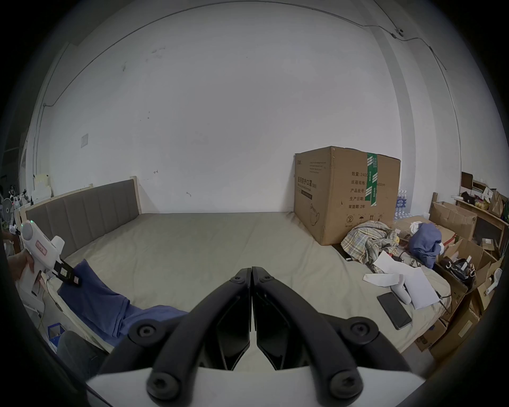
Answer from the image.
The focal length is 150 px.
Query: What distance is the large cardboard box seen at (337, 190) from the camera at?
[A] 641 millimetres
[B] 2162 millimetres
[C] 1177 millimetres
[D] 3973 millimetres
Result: A
